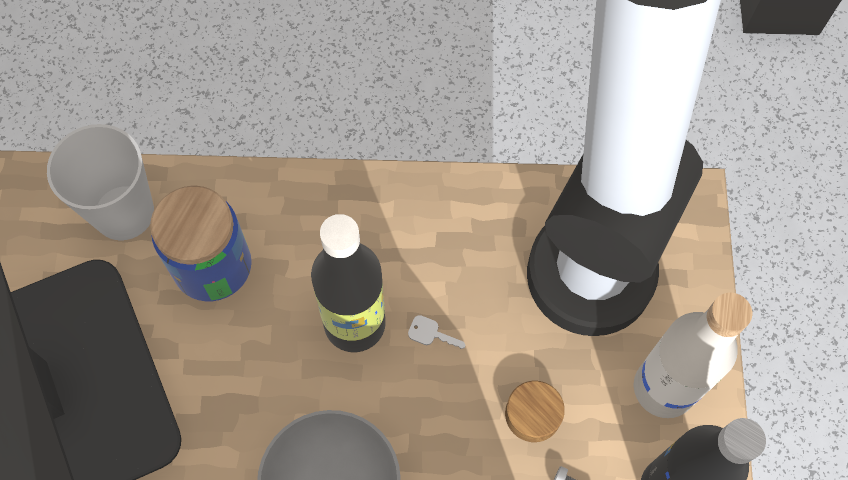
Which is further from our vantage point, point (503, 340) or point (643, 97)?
point (503, 340)

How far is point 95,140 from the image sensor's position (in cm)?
101.1

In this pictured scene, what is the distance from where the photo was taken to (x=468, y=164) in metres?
1.102

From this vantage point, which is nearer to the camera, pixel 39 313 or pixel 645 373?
pixel 645 373

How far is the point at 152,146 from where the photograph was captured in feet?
6.862

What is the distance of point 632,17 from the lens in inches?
24.11

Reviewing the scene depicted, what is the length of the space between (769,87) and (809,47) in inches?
5.22

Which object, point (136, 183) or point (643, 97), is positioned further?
point (136, 183)

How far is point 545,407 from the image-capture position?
98.3cm

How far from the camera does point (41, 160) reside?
3.608 ft

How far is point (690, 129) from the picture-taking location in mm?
2116

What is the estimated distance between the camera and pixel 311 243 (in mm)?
1068

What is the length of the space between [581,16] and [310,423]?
1.461 meters

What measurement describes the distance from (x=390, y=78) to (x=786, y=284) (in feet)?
2.830

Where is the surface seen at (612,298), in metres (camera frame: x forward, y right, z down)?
(1.013, 0.178, 0.055)

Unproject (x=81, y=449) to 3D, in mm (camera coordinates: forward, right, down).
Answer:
(980, -314, 192)

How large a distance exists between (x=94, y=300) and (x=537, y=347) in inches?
16.92
